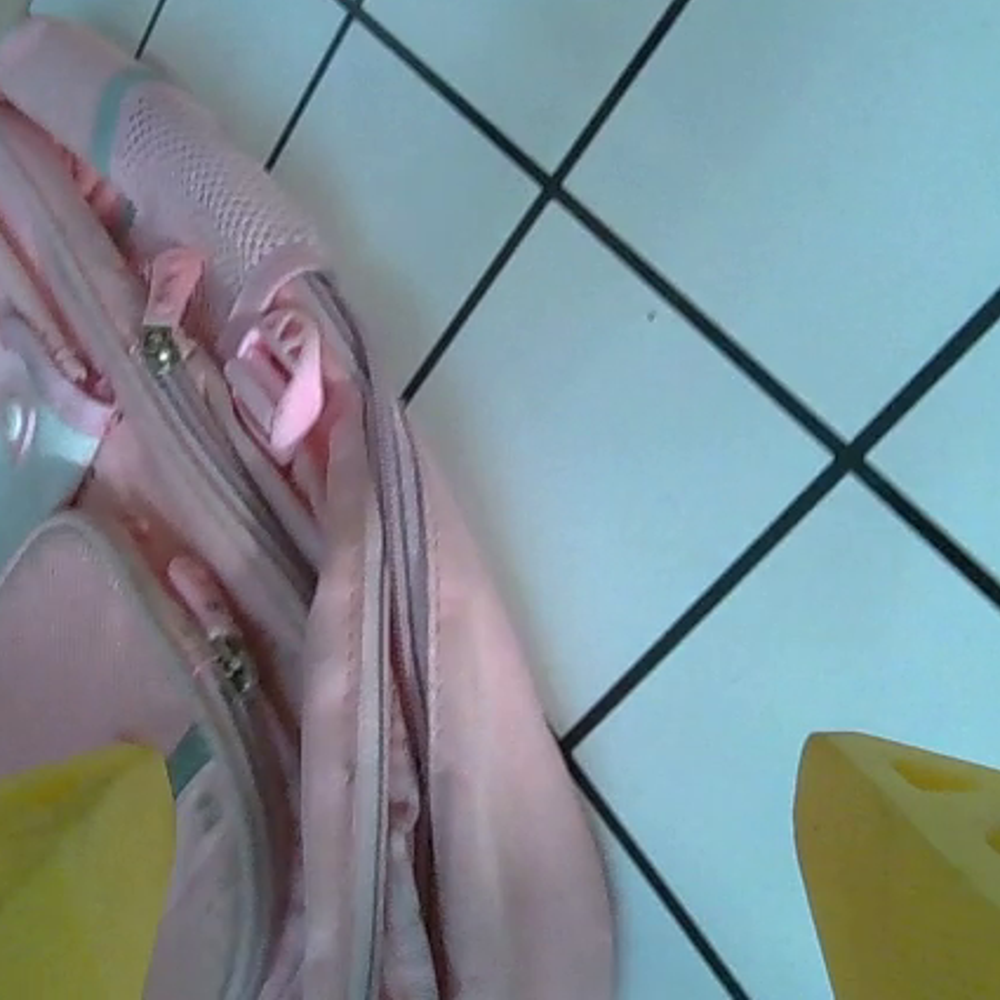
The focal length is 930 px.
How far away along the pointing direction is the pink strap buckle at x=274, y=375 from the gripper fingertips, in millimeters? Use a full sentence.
Along the gripper's pointing direction, the pink strap buckle at x=274, y=375 lies ahead of the fingertips by 161 millimeters.
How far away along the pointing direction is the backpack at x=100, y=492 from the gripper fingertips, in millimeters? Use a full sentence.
Along the gripper's pointing direction, the backpack at x=100, y=492 lies ahead of the fingertips by 167 millimeters.
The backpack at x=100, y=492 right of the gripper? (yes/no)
no
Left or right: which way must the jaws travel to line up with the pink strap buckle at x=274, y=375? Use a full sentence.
Measured against the claw, the pink strap buckle at x=274, y=375 lies left.
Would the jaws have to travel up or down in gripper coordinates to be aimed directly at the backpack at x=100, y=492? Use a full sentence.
For pointing at the backpack at x=100, y=492, the required vertical shift in the end effector's frame is down.
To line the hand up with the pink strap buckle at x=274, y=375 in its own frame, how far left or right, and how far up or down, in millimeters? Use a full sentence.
Aligning the claw with the pink strap buckle at x=274, y=375 in the gripper's own frame takes 52 millimeters to the left and 21 millimeters down.
